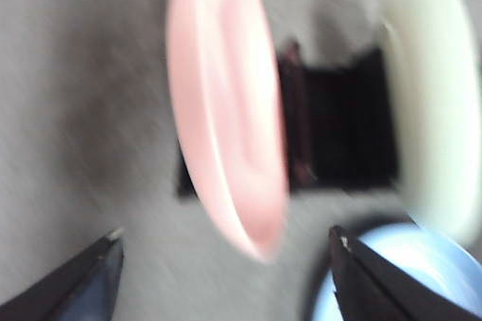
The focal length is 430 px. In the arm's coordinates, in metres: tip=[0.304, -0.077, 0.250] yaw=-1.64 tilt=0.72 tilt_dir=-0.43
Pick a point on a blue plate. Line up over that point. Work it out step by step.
Blue plate: pixel (450, 273)
Spot straight below the gripper: (141, 263)
Offset right in the picture ≈ 0.276 m
Offset up in the picture ≈ -0.009 m
Picture right, in the arm's axes = (cos(yaw), sin(yaw)) = (cos(-1.64), sin(-1.64)) = (-0.069, -0.998)
Picture up, in the arm's axes = (-sin(yaw), cos(yaw)) = (0.998, -0.069)
Move = offset right * picture right + offset up * picture up = 0.276 * (-0.069, -0.998) + (-0.009) * (0.998, -0.069) = (-0.028, -0.275) m
Target = tip + move = (0.304, -0.077) + (-0.028, -0.275) = (0.276, -0.352) m
Distance to move = sqrt((-0.028)^2 + (-0.275)^2) = 0.276 m
Lined up before the move (within 0.02 m)? 0.276 >= 0.02, so no
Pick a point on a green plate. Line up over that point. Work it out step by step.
Green plate: pixel (433, 91)
Spot straight below the gripper: (141, 263)
Offset right in the picture ≈ 0.141 m
Offset up in the picture ≈ 0.090 m
Picture right, in the arm's axes = (cos(yaw), sin(yaw)) = (cos(-1.64), sin(-1.64)) = (-0.069, -0.998)
Picture up, in the arm's axes = (-sin(yaw), cos(yaw)) = (0.998, -0.069)
Move = offset right * picture right + offset up * picture up = 0.141 * (-0.069, -0.998) + 0.090 * (0.998, -0.069) = (0.080, -0.147) m
Target = tip + move = (0.304, -0.077) + (0.080, -0.147) = (0.384, -0.224) m
Distance to move = sqrt(0.080^2 + (-0.147)^2) = 0.167 m
Lined up before the move (within 0.02 m)? 0.167 >= 0.02, so no
